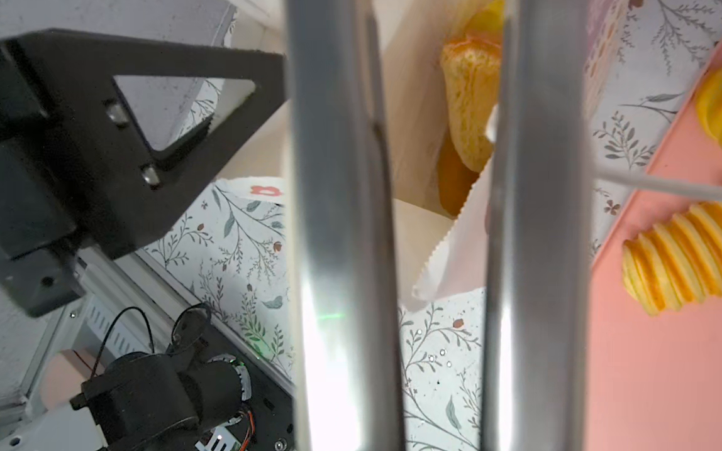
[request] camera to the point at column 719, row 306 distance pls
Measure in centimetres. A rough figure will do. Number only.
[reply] 29
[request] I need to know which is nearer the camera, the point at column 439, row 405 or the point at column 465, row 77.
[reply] point at column 465, row 77
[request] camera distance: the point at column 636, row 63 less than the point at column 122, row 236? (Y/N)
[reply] N
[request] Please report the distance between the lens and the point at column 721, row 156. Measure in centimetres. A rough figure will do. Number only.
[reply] 29
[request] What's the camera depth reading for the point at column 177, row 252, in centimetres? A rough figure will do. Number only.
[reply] 59
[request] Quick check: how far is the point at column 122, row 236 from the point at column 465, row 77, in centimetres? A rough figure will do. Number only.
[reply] 19
